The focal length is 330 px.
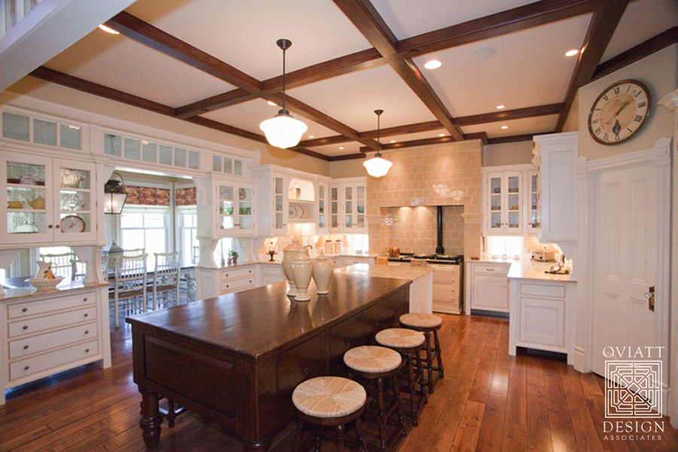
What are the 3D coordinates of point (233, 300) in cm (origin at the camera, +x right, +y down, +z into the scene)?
(-83, 59, 262)

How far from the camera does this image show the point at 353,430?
7.75 feet

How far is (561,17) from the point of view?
85.6 inches

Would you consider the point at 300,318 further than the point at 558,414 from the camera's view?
No

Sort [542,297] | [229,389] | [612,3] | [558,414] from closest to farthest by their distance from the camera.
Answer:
[229,389] → [612,3] → [558,414] → [542,297]

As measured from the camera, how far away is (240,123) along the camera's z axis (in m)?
4.74

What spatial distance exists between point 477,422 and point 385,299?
1.12 meters

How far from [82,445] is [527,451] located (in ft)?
9.66

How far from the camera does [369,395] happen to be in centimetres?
274

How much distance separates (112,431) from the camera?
239 centimetres

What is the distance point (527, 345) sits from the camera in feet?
12.1

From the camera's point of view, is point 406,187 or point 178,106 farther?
point 406,187

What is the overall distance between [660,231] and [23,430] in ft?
16.4

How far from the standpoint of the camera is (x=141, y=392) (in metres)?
2.14

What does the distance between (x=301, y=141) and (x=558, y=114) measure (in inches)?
150

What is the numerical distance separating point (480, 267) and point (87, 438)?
4.99 m

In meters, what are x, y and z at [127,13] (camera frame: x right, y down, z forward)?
(-1.43, -1.44, 2.25)

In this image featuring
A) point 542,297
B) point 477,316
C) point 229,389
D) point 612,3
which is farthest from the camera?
point 477,316

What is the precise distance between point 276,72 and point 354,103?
1138 millimetres

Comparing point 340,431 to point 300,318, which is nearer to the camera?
point 340,431

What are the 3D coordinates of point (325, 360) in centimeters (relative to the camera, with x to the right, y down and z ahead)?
(-8, 85, 211)

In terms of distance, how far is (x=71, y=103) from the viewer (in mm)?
3279

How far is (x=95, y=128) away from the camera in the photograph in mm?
3402
